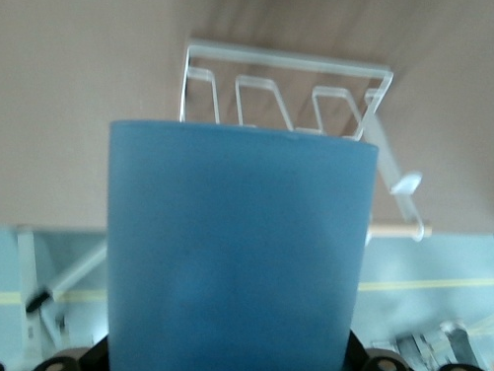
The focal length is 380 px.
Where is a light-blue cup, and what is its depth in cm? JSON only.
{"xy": [238, 266], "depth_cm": 8.0}
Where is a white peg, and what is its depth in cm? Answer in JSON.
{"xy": [404, 185], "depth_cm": 33.3}
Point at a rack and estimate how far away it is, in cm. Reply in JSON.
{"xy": [284, 78], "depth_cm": 41.8}
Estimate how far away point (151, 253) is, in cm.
8.2
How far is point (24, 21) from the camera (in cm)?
33.1
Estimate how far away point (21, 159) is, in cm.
45.3
